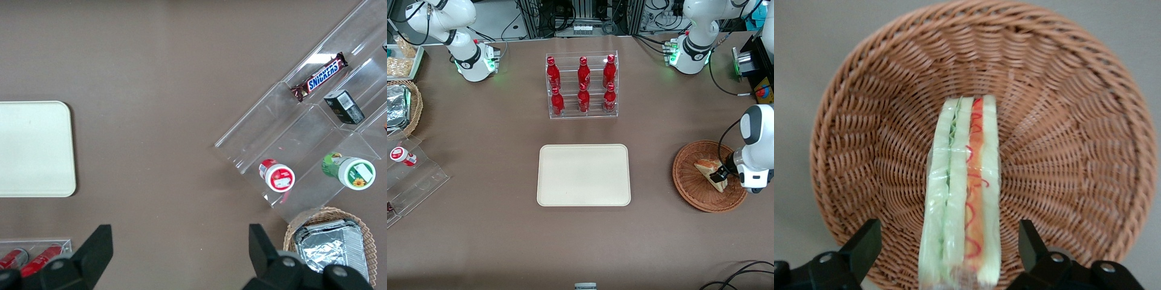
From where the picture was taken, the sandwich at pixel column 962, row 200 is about 15.1 cm away.
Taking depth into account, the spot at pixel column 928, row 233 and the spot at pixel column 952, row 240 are 1.6 cm apart.
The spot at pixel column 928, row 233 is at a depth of 14.4 cm.
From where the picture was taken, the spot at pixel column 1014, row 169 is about 23.7 cm away.
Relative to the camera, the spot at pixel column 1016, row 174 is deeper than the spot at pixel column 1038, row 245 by 12.1 cm.
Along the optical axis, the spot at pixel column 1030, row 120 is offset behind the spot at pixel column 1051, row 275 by 13.0 cm.
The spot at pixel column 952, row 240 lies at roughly 13.8 cm from the camera.
